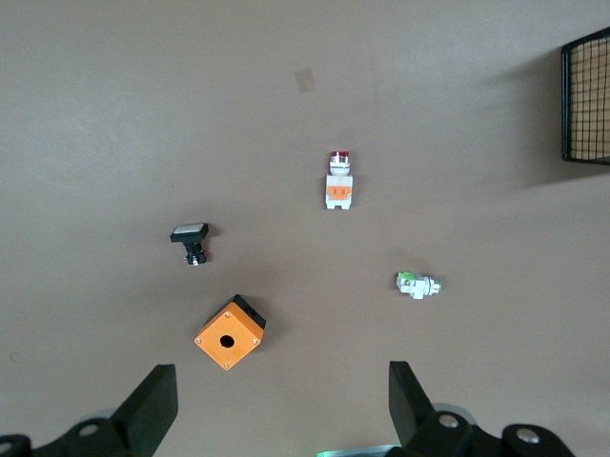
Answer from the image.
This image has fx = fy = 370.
Say the depth of the spot at pixel (x=141, y=244). [mm] Digits only.
Answer:
588
Please estimate how far the spot at pixel (x=85, y=324) lies from the red button near (x=338, y=182). [mm] Digits only. Don't guess: give n/a if it isn't shown.
Answer:
495
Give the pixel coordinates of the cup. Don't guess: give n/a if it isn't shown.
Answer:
n/a
